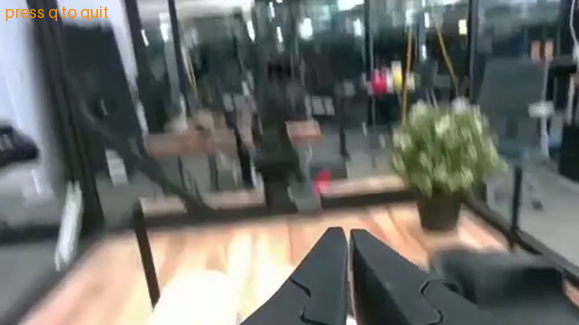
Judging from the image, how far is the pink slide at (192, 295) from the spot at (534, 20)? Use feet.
16.4ft
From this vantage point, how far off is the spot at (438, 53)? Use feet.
15.0ft
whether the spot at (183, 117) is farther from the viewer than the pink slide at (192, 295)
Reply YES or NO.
YES
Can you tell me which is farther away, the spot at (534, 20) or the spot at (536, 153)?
the spot at (534, 20)
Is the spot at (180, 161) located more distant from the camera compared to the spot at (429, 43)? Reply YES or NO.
NO
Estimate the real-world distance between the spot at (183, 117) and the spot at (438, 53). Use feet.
11.3ft
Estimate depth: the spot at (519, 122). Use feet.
10.1ft
